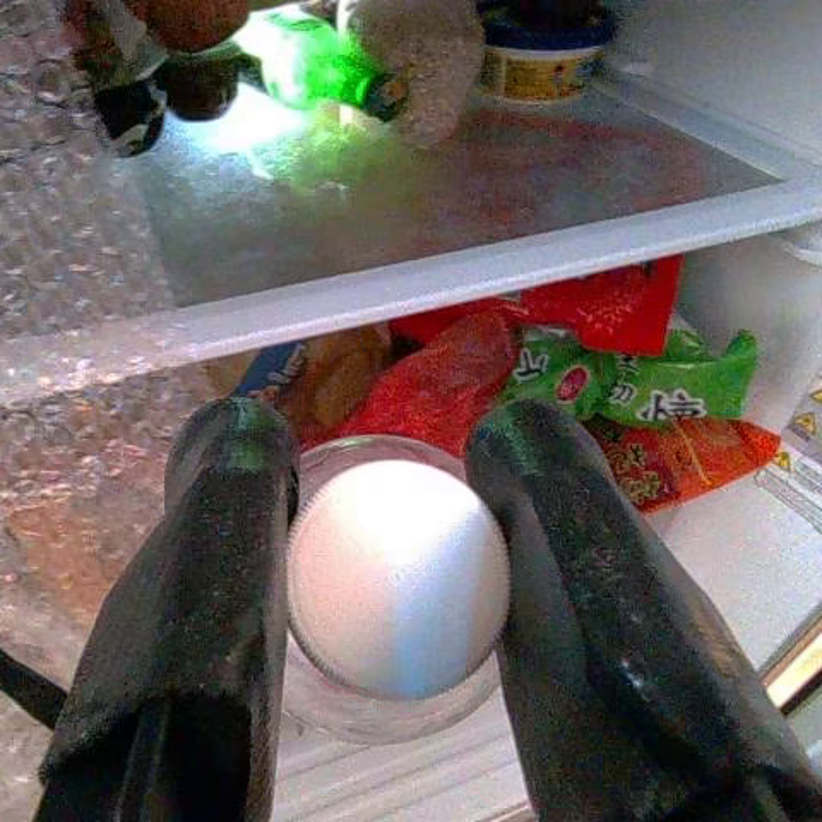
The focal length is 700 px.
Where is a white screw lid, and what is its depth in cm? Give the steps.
Position in the image: (399, 552)
Edge pixels: (398, 461), (398, 697)
Size in the image = 697 - 461 = 236 px
Actual size: about 2.6 cm
Depth = focal length * actual size / size in the image = 700 * 2.6 / 236 = 7.7 cm
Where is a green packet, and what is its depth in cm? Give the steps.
Position in the image: (680, 384)
Edge pixels: (511, 376), (751, 379)
Size in the image = sqrt((751 - 511)^2 + (379 - 376)^2) = 240 px
Actual size: about 14.4 cm
Depth = focal length * actual size / size in the image = 700 * 14.4 / 240 = 42.0 cm
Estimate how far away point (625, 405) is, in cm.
46.2
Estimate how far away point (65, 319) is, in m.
0.205
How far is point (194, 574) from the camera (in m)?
0.063
